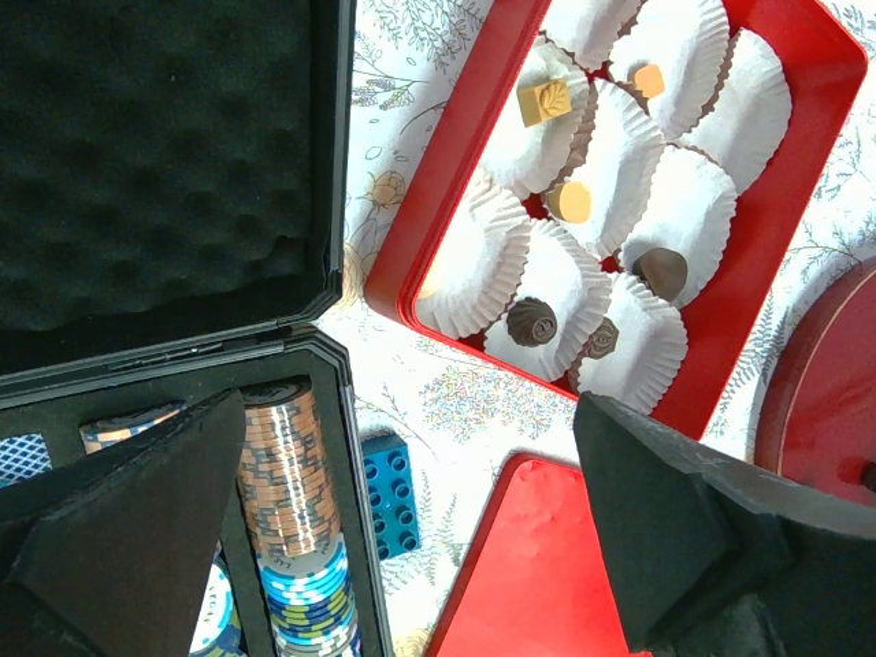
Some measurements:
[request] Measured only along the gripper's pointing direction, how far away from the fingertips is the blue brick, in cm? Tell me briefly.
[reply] I'd say 6cm.
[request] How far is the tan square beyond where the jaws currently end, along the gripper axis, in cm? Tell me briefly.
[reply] 21cm more.
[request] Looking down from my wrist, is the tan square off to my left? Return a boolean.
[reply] false
